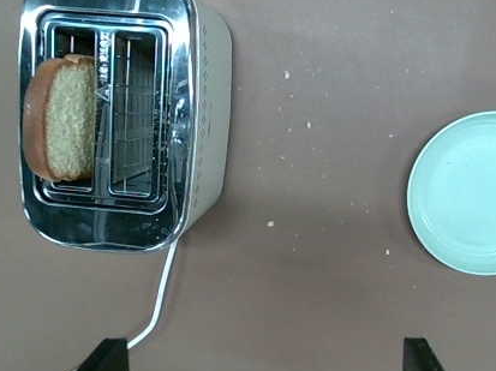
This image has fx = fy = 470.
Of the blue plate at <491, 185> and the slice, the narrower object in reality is the slice.
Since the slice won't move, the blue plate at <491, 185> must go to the left in the image to meet it.
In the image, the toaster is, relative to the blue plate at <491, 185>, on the left.
